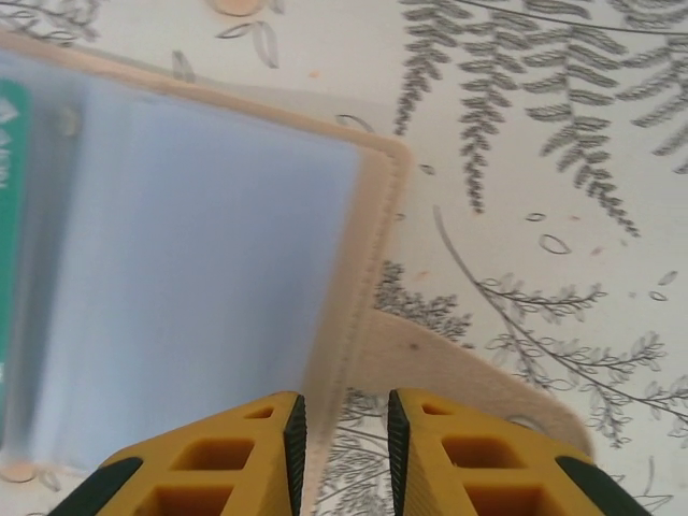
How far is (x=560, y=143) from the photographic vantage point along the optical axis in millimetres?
107

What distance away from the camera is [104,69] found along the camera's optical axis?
97 millimetres

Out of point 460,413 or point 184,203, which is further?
point 184,203

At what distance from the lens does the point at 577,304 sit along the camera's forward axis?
0.114 meters

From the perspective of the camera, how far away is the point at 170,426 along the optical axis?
11.2 cm

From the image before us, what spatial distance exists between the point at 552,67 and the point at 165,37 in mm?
93

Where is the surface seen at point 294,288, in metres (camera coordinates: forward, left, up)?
(0.108, 0.013, -0.008)

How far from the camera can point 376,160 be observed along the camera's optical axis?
0.342ft

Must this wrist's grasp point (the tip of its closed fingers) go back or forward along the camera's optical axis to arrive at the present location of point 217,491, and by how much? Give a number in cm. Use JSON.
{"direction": "back", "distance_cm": 3.6}

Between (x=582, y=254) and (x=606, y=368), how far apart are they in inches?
1.34

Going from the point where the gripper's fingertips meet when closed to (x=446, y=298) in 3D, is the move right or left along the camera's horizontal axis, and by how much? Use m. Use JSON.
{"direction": "right", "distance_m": 0.026}

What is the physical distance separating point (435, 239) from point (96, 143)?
0.282 feet

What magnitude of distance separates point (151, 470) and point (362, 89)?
0.088 meters

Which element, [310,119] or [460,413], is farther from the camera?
[310,119]

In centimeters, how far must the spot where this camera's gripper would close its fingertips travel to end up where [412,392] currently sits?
1.6

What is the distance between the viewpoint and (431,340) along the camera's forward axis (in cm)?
11.3

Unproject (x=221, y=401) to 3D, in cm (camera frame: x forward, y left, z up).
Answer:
(11.2, 3.3, -3.8)

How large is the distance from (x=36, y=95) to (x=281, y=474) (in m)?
0.099

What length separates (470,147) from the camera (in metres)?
0.105

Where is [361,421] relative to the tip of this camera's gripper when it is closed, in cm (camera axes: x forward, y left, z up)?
(2.2, -0.4, -1.1)

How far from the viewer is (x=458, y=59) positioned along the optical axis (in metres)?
0.102

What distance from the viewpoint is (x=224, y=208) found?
0.104m

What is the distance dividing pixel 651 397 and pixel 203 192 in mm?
135

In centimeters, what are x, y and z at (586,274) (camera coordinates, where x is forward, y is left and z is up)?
(11.3, -6.5, -0.5)
